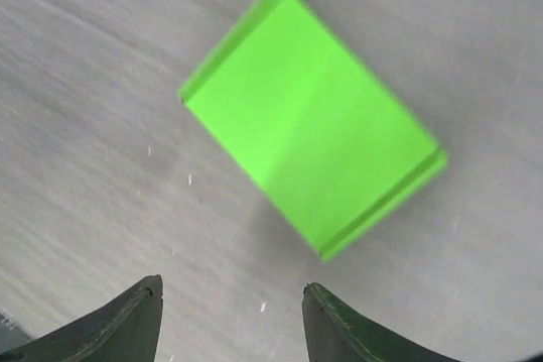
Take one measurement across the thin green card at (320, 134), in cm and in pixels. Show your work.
True span ~ 12.8 cm
Edge pixels: (229, 34), (389, 210)
Span in pixels = sqrt((389 - 229)**2 + (210 - 34)**2) = 238 px
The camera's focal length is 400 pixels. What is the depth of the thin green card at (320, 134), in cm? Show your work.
Depth = focal length * true span / span in pixels = 400 * 12.8 / 238 = 21.5 cm
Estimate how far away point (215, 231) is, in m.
0.255
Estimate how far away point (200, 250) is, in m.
0.259
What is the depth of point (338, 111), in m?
0.203
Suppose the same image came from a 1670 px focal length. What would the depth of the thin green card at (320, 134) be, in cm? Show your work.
Depth = focal length * true span / span in pixels = 1670 * 12.8 / 238 = 89.8 cm
